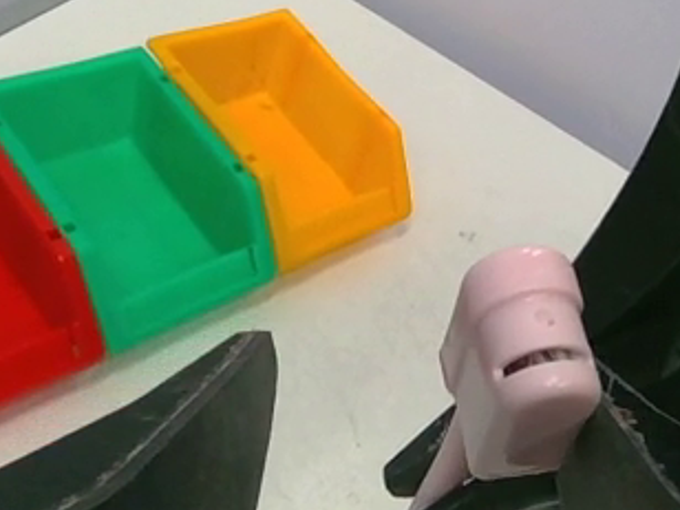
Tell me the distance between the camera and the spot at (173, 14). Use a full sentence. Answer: The spot at (173, 14) sits 761 mm from the camera.
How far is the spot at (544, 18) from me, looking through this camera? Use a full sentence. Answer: Seen from the camera, the spot at (544, 18) lies at a depth of 777 mm.
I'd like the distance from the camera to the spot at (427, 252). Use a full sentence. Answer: The spot at (427, 252) appears at a camera distance of 660 mm.
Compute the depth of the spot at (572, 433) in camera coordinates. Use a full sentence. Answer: The distance between the camera and the spot at (572, 433) comes out to 115 mm.
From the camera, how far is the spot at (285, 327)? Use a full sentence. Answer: In camera coordinates, the spot at (285, 327) has a depth of 590 mm.
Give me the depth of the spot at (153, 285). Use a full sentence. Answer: Along the camera's viewing axis, the spot at (153, 285) is 530 mm out.
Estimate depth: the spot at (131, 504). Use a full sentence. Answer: The distance from the camera to the spot at (131, 504) is 89 mm.
